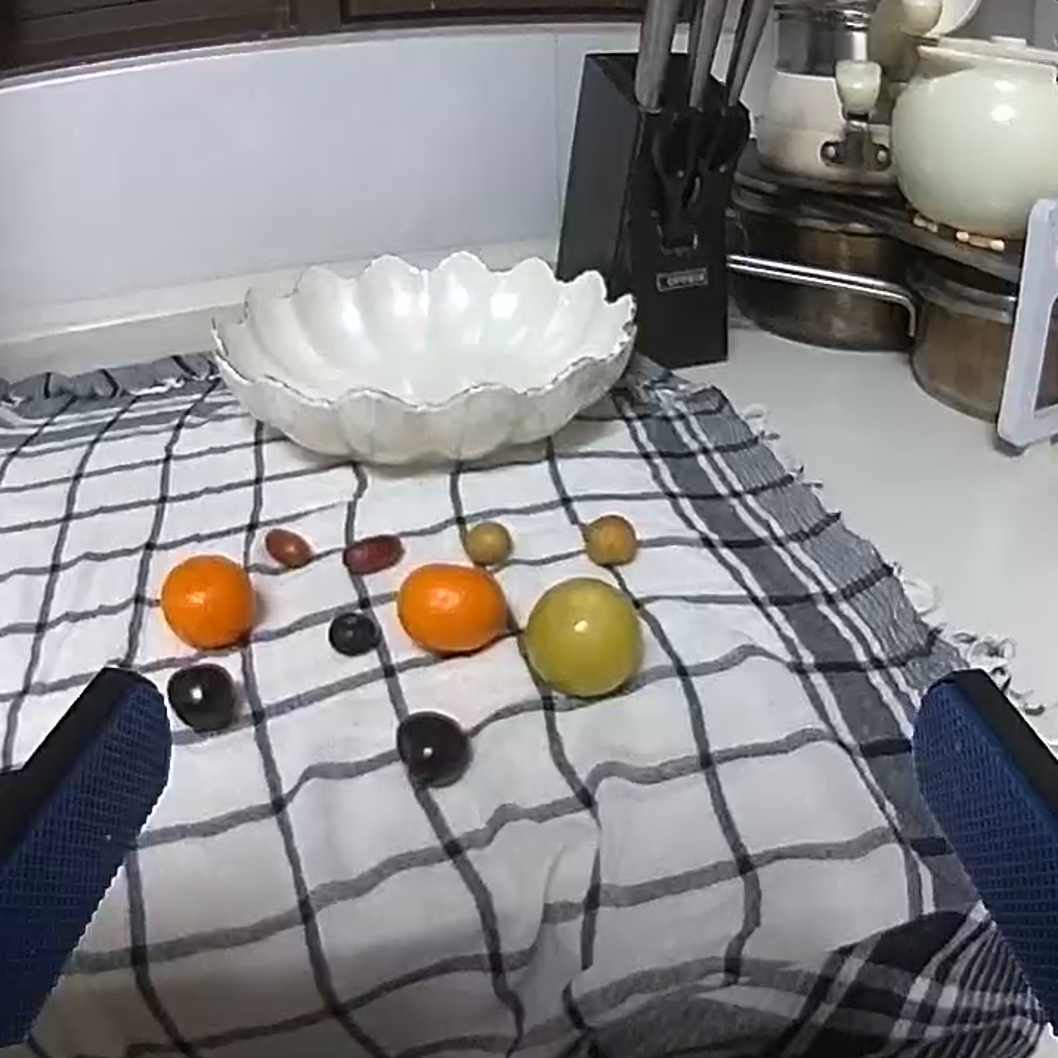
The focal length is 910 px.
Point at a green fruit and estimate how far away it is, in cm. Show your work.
Location: (582, 636)
Opposite edges: (522, 639), (642, 639)
Apparent size = 642 − 522 = 120 px
Real size ≈ 4.9 cm
Distance from the camera = focal length × real size / apparent size = 910 × 4.9 / 120 = 37.2 cm
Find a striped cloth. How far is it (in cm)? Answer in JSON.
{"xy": [680, 942], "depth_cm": 24.6}
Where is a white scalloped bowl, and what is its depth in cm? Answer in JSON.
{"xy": [393, 362], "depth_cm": 68.9}
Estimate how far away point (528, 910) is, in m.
0.27
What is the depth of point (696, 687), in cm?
36.4
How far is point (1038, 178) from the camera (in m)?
0.51
